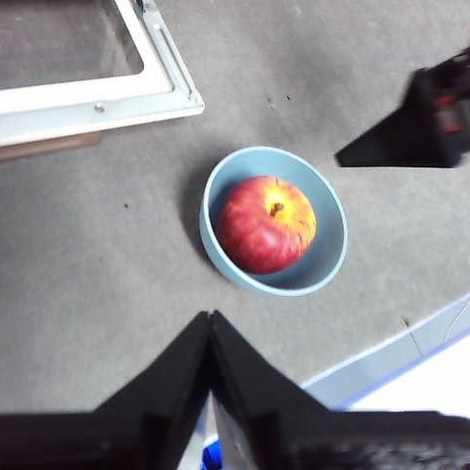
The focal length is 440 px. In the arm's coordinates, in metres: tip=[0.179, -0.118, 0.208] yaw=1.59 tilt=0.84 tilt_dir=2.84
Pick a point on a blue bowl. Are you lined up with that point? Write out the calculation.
Blue bowl: at (317, 266)
Where the gripper would land if lowered vertically: (110, 399)
Offset right in the picture ≈ 0.144 m
Offset up in the picture ≈ 0.095 m
Picture right, in the arm's axes = (cos(yaw), sin(yaw)) = (cos(1.59), sin(1.59)) = (-0.019, 1.000)
Picture up, in the arm's axes = (-sin(yaw), cos(yaw)) = (-1.000, -0.019)
Move = offset right × picture right + offset up × picture up = 0.144 × (-0.019, 1.000) + 0.095 × (-1.000, -0.019) = (-0.098, 0.142) m
Goal = tip + move = (0.179, -0.118) + (-0.098, 0.142) = (0.081, 0.024) m
Length of the move = √((-0.098)² + 0.142²) = 0.173 m
Lined up (within 0.02 m)? 0.173 ≥ 0.02, so no
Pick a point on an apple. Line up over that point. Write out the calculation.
Apple: at (265, 222)
Where the gripper would land if lowered vertically: (110, 399)
Offset right in the picture ≈ 0.093 m
Offset up in the picture ≈ 0.117 m
Picture right, in the arm's axes = (cos(yaw), sin(yaw)) = (cos(1.59), sin(1.59)) = (-0.019, 1.000)
Picture up, in the arm's axes = (-sin(yaw), cos(yaw)) = (-1.000, -0.019)
Move = offset right × picture right + offset up × picture up = 0.093 × (-0.019, 1.000) + 0.117 × (-1.000, -0.019) = (-0.119, 0.091) m
Goal = tip + move = (0.179, -0.118) + (-0.119, 0.091) = (0.060, -0.027) m
Length of the move = √((-0.119)² + 0.091²) = 0.150 m
Lined up to begin with (within 0.02 m)? 0.150 ≥ 0.02, so no
